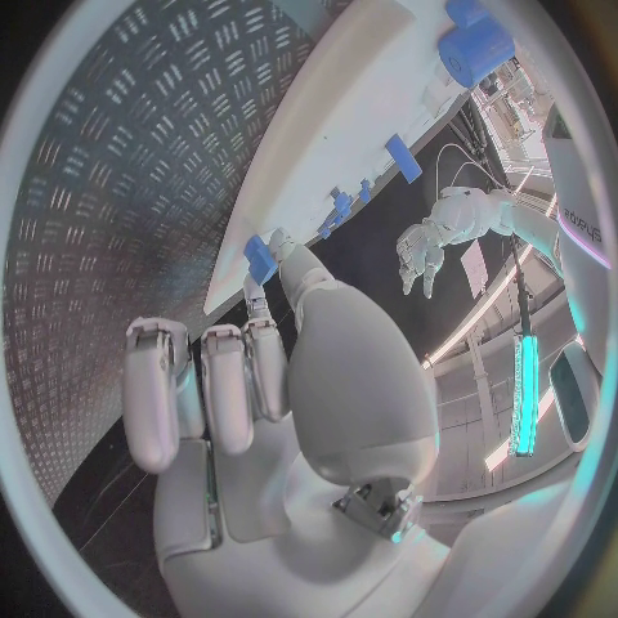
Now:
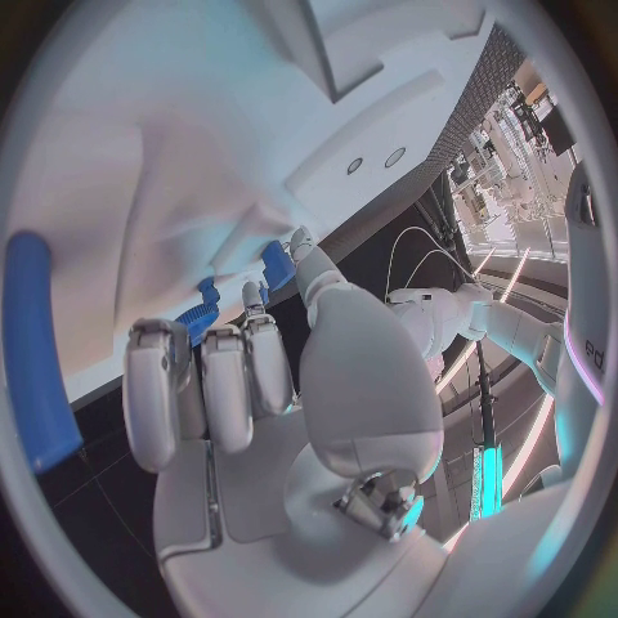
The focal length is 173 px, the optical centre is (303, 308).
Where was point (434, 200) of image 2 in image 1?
[464, 119]
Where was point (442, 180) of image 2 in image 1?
[469, 105]
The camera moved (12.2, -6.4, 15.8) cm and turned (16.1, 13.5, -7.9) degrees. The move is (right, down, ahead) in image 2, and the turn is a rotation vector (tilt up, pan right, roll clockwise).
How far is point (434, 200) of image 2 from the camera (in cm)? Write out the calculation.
In image 1: (464, 119)
Lens distortion: too large to triangulate
Depth ≈ 53.1 cm
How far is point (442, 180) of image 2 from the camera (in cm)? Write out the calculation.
In image 1: (469, 105)
Lens distortion: too large to triangulate
Depth ≈ 43.8 cm
